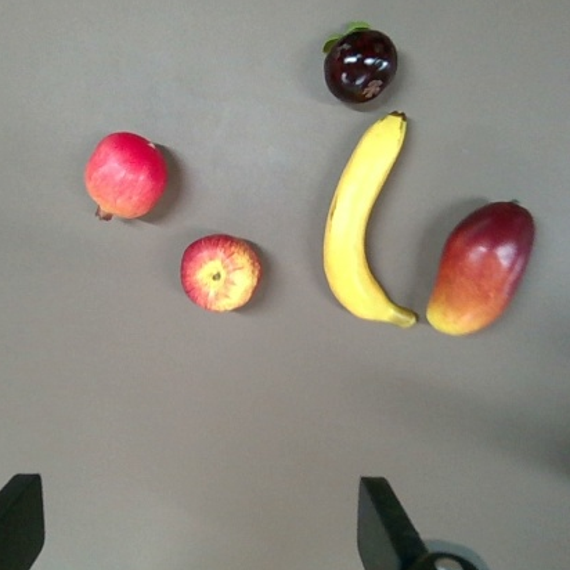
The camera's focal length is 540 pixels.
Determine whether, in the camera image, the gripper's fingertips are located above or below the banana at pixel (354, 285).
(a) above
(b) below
b
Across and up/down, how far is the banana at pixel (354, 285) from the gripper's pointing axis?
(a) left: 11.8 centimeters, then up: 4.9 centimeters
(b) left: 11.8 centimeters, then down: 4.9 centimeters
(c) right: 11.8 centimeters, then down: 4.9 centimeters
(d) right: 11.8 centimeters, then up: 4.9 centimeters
d
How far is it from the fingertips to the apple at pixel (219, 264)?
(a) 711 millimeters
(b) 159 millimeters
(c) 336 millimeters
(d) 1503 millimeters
c
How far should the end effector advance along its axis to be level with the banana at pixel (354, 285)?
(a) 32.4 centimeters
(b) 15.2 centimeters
a
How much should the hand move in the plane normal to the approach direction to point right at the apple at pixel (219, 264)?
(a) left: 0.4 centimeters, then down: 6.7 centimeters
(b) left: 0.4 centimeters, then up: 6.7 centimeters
b
